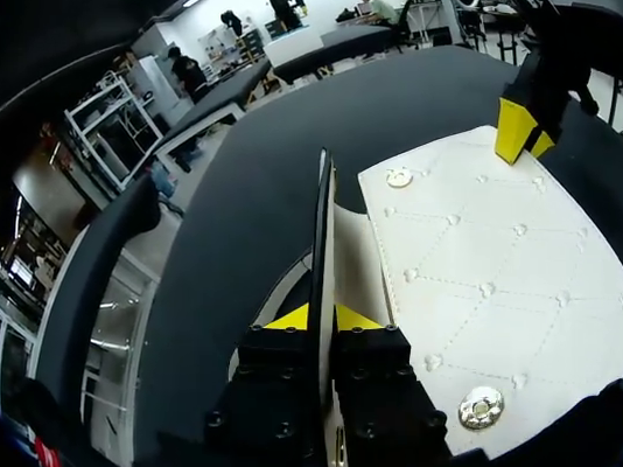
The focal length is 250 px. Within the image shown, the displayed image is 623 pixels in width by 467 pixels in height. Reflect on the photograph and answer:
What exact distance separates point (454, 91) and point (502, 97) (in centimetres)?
25.7

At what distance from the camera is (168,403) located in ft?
0.592

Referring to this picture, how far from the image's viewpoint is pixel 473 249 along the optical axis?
11.0 cm

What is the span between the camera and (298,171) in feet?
1.084

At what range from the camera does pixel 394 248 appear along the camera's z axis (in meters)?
0.143

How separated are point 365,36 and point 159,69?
4.814 meters

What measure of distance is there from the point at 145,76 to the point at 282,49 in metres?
4.144

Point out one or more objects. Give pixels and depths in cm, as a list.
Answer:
- quilted panel [498, 291]: 9.1 cm

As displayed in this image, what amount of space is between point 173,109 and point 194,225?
16.096 ft

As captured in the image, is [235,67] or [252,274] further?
[235,67]

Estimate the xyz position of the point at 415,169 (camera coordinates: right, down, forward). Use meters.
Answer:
(0.077, -0.046, 0.166)

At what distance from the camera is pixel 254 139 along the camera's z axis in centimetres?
49.3

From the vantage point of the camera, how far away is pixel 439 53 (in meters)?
0.450

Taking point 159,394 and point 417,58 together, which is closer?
point 159,394

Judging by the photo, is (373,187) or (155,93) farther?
(155,93)

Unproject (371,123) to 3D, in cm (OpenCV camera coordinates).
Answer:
(8.9, -16.3, 33.4)

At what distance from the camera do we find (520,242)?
0.099m

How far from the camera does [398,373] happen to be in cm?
6.9
